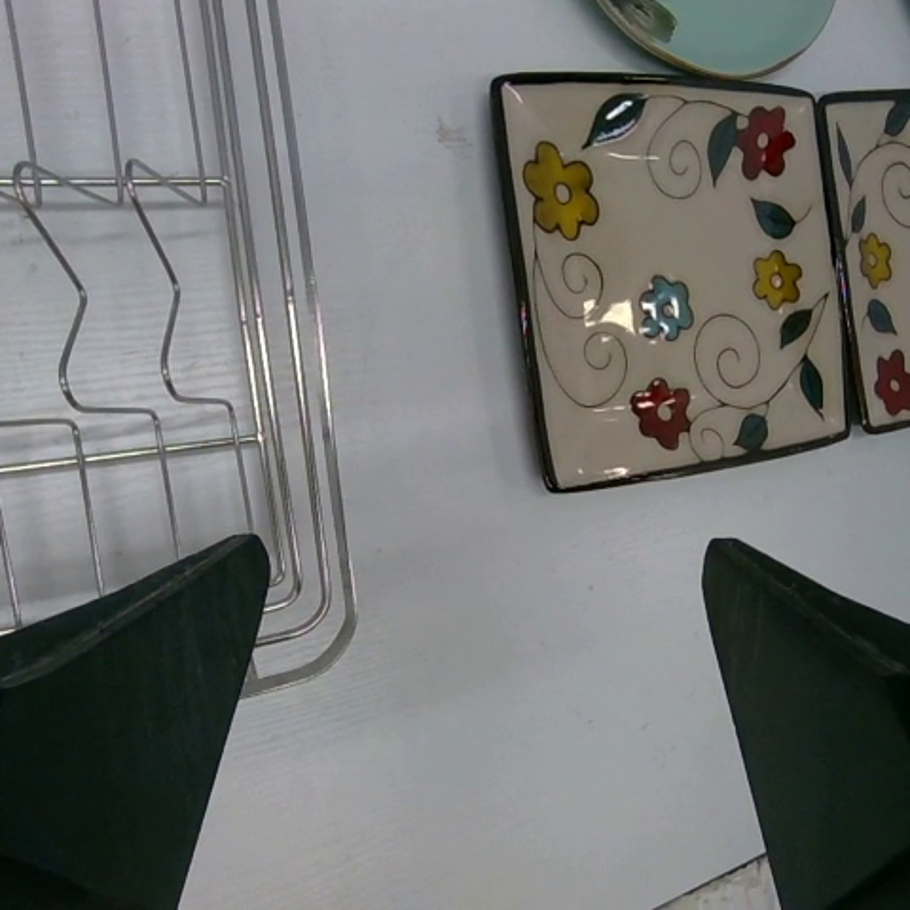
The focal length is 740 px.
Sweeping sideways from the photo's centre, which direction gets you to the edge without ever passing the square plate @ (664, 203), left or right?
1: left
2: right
1

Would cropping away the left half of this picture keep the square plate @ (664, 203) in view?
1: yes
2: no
1

